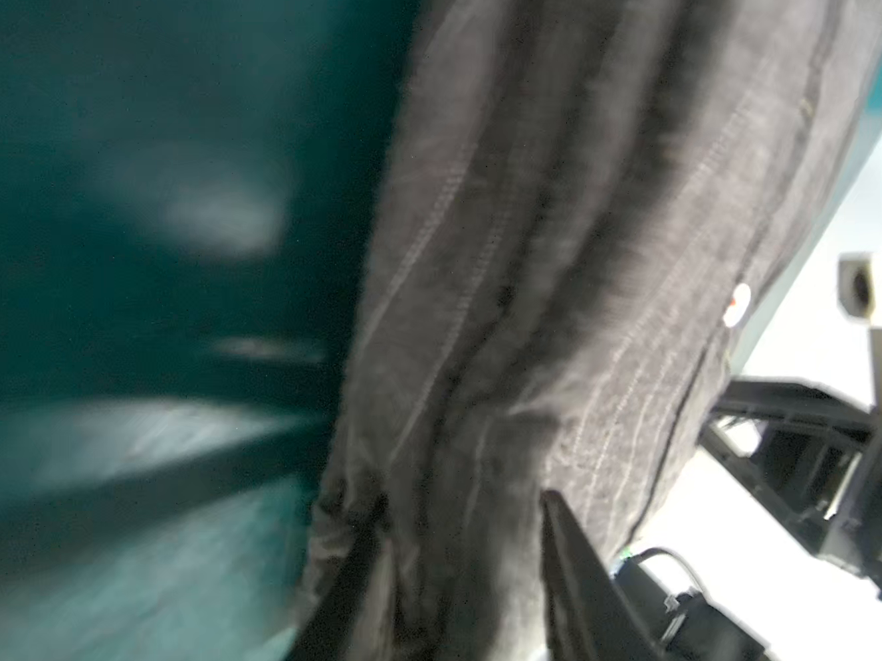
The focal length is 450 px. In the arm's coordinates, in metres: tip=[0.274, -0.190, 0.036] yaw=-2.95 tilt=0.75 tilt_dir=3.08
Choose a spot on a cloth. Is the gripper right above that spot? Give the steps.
Cloth: pixel (513, 327)
Where the gripper would land: (466, 530)
Gap right in the picture: about 0.015 m
Gap up in the picture: about 0.042 m
Picture right, in the arm's axes = (cos(yaw), sin(yaw)) = (cos(-2.95), sin(-2.95)) = (-0.982, -0.190)
Picture up, in the arm's axes = (-sin(yaw), cos(yaw)) = (0.190, -0.982)
Move = gap right * picture right + gap up * picture up = 0.015 * (-0.982, -0.190) + 0.042 * (0.190, -0.982) = (-0.007, -0.044) m
Target = tip + move = (0.274, -0.190) + (-0.007, -0.044) = (0.267, -0.234) m
Length of the move = sqrt((-0.007)^2 + (-0.044)^2) = 0.045 m
Lined up (within 0.02 m)? 0.045 >= 0.02, so no
